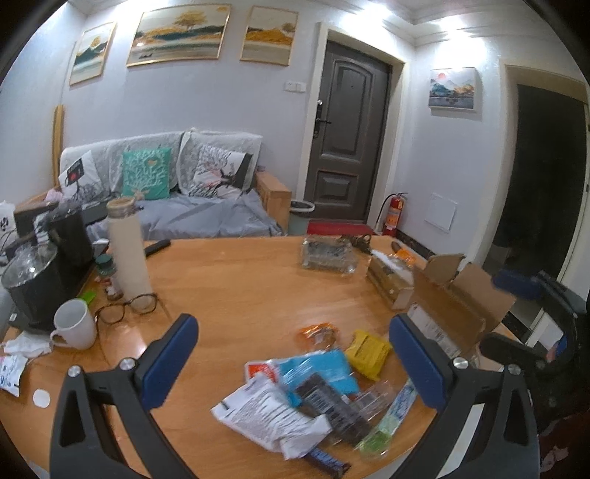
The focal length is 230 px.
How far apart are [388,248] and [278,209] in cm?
62.1

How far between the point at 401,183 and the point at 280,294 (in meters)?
2.245

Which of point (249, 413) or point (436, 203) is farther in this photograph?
point (436, 203)

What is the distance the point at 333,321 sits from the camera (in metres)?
0.428

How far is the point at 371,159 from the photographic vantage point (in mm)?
2281

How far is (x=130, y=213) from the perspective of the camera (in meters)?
0.295

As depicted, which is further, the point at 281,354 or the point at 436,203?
the point at 436,203

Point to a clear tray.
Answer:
[328,252]

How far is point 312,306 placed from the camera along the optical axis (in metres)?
0.463

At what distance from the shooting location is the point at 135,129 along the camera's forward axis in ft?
4.088

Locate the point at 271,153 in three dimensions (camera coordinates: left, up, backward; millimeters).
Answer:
(186, 796, -1735)

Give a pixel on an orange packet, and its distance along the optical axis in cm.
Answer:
(319, 334), 37.1 cm

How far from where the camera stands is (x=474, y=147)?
128.0 centimetres

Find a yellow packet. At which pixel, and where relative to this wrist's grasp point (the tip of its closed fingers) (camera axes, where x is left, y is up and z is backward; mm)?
[368, 353], offset (-123, -137, -205)

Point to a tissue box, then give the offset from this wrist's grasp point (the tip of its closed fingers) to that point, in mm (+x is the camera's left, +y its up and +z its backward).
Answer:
[391, 280], offset (-222, -35, -353)

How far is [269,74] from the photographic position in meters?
1.403

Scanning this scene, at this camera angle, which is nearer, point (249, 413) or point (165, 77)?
point (249, 413)

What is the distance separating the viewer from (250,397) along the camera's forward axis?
9.35 inches

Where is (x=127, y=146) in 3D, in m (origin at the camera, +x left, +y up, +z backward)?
(1.216, 0.755, -1.183)

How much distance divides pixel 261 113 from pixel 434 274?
1.725 metres

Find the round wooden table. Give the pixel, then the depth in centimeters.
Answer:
(240, 291), 47.2 centimeters

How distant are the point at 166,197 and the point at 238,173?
531 mm

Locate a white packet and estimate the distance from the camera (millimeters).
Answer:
[269, 413], 210 millimeters
